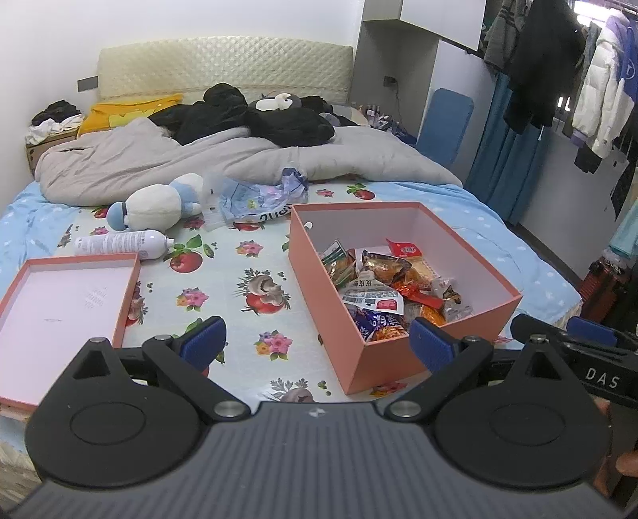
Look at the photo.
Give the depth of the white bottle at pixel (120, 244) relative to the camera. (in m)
0.510 m
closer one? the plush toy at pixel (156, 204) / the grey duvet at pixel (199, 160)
the plush toy
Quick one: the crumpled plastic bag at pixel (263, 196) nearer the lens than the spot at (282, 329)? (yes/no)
no
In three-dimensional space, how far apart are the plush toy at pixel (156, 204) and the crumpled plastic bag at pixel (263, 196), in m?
0.289 m
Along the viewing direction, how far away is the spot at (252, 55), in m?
1.696 m
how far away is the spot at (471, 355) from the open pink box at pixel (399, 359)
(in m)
0.297 m
